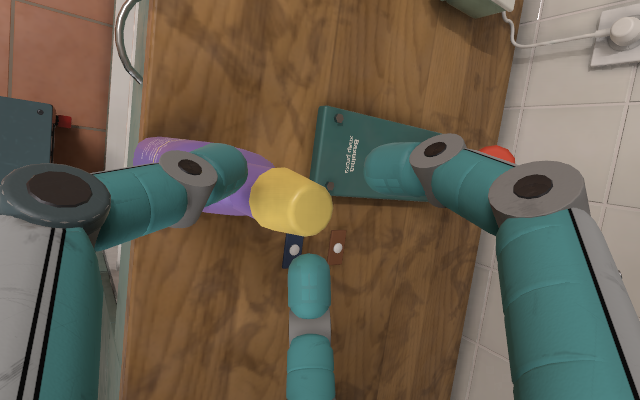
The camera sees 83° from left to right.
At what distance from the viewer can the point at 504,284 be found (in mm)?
81

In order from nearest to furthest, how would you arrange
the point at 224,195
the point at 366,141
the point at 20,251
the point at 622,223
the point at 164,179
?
the point at 20,251, the point at 164,179, the point at 224,195, the point at 366,141, the point at 622,223

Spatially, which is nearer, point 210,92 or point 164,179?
point 164,179

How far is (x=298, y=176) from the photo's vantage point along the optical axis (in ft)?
0.56

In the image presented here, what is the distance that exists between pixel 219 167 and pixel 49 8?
1180 millimetres

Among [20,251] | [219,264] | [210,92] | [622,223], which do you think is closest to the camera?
[20,251]

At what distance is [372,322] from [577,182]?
0.52 meters

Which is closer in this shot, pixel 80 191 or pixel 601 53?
pixel 80 191

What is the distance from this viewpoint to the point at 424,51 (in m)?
0.54

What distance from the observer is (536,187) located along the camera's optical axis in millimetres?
90

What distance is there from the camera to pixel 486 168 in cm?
10.6

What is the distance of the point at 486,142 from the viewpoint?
0.67 m

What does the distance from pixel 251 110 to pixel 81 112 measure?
891 mm

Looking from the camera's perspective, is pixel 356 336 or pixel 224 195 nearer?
pixel 224 195

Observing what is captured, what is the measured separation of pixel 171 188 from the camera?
111 millimetres

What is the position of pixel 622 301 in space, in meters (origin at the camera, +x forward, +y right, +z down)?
(0.066, 0.055, 0.018)

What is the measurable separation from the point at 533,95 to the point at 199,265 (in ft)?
2.04

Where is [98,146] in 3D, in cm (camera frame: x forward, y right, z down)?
(107.1, -65.7, -15.9)

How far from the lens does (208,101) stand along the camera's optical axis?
1.223 ft

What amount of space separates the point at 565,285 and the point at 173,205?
4.04 inches

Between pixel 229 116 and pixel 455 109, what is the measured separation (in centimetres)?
39.0

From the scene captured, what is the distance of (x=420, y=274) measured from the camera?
0.62m

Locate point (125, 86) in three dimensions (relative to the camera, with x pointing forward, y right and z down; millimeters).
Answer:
(1002, -540, -315)
